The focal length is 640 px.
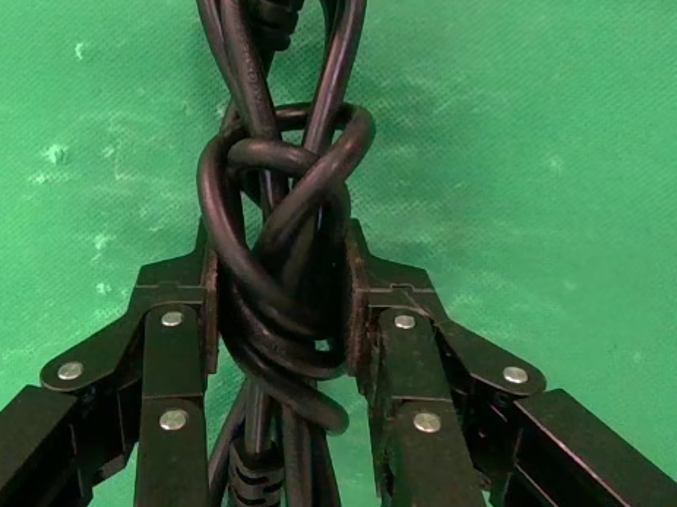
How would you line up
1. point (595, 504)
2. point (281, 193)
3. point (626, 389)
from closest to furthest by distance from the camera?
point (595, 504) → point (281, 193) → point (626, 389)

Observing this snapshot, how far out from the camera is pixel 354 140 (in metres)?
0.140

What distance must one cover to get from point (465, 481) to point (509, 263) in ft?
0.358

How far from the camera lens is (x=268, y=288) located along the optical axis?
0.457 ft

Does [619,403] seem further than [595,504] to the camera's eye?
Yes

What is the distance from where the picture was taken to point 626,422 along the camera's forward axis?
20.1 cm

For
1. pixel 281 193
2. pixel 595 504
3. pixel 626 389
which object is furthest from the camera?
pixel 626 389

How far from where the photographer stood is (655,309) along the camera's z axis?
0.642ft

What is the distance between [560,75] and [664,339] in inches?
3.21

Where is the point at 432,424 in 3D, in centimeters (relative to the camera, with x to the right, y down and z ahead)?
(1.3, 2.5, 9.9)

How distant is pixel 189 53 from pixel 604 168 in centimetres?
11.9

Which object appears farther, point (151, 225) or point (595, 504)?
point (151, 225)

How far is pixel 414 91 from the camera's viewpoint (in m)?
0.179

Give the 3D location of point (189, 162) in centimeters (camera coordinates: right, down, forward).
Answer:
(-4.3, -2.6, 17.6)

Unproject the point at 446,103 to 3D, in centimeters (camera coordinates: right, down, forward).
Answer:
(2.9, -4.2, 18.1)

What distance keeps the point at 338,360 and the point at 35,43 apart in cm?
12.1

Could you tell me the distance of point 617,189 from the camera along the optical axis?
0.189m

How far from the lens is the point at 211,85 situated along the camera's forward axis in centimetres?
17.3

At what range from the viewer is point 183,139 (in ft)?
0.575

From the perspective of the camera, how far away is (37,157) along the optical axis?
0.568 feet

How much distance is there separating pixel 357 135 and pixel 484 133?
5.6 centimetres

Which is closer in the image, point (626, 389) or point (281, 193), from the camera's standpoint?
point (281, 193)

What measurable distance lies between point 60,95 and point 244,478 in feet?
0.380
